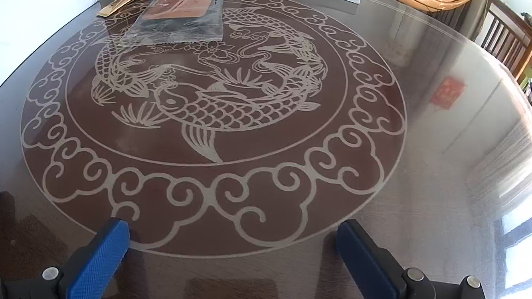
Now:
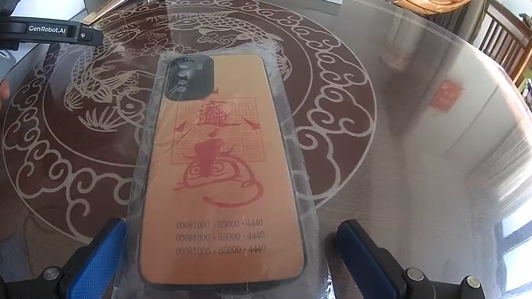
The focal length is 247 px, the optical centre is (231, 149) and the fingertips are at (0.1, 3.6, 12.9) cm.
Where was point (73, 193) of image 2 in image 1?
[117, 196]
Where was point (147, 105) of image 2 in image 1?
[191, 101]
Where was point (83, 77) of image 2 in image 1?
[110, 70]
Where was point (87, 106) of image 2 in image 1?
[121, 101]
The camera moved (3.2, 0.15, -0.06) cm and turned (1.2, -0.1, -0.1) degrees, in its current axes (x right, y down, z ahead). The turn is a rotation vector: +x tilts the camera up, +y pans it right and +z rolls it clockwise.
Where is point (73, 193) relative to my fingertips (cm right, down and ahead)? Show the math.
In image 1: (117, 196)
Lens distortion: too large to triangulate
Estimated depth: about 12.4 cm
Right of the camera: about -9.5 cm
Down from the camera: about 2.6 cm
Offset = (right, down, depth) - fingertips = (-9.5, 2.6, 12.4) - (0.1, 3.6, 12.9) = (-9.6, -1.0, -0.5) cm
Between the fingers? no
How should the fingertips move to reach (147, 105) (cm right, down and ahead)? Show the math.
In image 1: (191, 101)
Lens distortion: small
Corrected for the turn = (191, 101) rotated by (-1.2, 0.1, 0.1) degrees = (192, 106)
Disparity in x = 192 - 147 = 45 px
Pixels from centre = 192 - 231 = -39 px
Depth = (focal length * move right - pixels from centre * move ahead) / disparity = (247 * 3.2 - (-39) * (-0.06)) / 45 = (790.4 - 2.34) / 45 = 788.06 / 45 = 17.5 cm
Right of the camera: about -6.3 cm
Down from the camera: about -3.3 cm
Offset = (right, down, depth) - fingertips = (-6.3, -3.3, 17.5) - (0.1, 3.6, 12.9) = (-6.4, -6.9, 4.6) cm
Between the fingers? no
